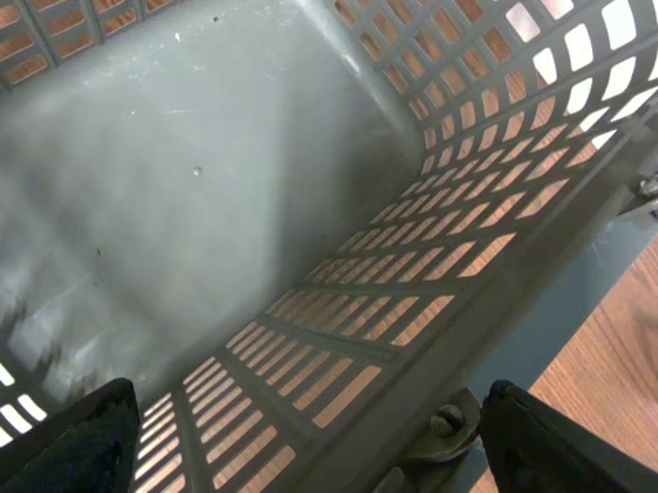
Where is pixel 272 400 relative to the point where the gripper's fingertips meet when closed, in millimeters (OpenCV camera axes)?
(-17, 29, 84)

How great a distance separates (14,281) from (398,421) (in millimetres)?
296

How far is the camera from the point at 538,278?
0.128 metres

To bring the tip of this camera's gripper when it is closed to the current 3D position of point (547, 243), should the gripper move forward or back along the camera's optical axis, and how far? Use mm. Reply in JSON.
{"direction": "forward", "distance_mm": 42}

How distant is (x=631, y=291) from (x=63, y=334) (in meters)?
0.551

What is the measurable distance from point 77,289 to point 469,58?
326 millimetres

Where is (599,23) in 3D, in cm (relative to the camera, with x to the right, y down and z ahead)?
(14.8, -12.2, 25.0)

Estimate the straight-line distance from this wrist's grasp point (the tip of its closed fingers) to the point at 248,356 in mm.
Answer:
170

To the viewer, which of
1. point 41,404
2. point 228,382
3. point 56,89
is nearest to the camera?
point 228,382

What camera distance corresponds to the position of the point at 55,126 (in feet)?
1.029

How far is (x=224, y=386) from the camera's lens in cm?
23.6

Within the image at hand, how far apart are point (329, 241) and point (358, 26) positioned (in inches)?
7.40

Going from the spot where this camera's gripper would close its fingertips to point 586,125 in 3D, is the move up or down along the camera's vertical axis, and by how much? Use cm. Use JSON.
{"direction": "up", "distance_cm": 9.4}

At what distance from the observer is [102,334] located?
30.6 centimetres

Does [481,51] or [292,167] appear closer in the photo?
[481,51]

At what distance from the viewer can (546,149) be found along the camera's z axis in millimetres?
234

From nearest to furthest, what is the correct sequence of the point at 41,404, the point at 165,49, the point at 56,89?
the point at 41,404 < the point at 56,89 < the point at 165,49

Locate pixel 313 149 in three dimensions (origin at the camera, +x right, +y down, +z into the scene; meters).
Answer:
(-0.014, -0.082, 0.380)

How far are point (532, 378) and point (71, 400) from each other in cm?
29.5

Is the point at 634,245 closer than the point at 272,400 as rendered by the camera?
Yes

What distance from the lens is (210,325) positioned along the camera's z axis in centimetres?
33.3

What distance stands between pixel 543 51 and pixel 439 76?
0.285ft

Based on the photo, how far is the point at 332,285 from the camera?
282mm

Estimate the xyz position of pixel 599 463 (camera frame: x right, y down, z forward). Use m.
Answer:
(0.038, 0.030, 0.064)

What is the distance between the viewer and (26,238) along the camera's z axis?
0.298 meters

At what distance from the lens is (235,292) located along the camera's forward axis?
1.124 feet

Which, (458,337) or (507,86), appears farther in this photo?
(507,86)
